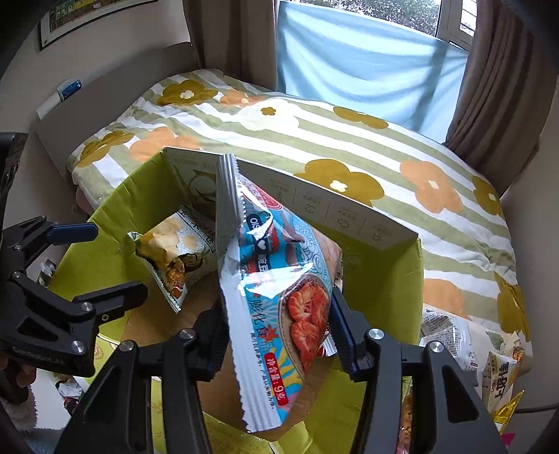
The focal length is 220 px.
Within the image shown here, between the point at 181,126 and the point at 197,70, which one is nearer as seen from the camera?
the point at 181,126

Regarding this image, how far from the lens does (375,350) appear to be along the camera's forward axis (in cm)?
6.5

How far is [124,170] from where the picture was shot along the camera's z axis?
533mm

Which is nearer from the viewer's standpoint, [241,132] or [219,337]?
[219,337]

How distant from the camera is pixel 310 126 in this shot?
30.72 inches

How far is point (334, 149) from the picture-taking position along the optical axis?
708mm

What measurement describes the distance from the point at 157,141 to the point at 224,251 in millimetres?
791

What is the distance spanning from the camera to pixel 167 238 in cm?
20.7

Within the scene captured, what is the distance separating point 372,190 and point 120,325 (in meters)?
0.695

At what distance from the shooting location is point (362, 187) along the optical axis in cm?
61.4

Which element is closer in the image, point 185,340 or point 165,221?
point 185,340

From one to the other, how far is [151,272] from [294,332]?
0.617ft

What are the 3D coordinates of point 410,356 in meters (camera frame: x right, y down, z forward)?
(0.050, 0.045, 0.062)

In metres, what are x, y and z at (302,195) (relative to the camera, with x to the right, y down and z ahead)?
(0.022, -0.041, 0.200)

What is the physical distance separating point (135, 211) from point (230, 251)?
0.212 m

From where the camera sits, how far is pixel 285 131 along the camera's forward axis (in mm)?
761

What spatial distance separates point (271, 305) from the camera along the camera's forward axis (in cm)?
7.9

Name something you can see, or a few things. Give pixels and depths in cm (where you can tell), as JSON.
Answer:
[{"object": "window", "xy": [450, 21]}, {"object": "bed", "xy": [349, 147], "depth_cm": 71.8}]
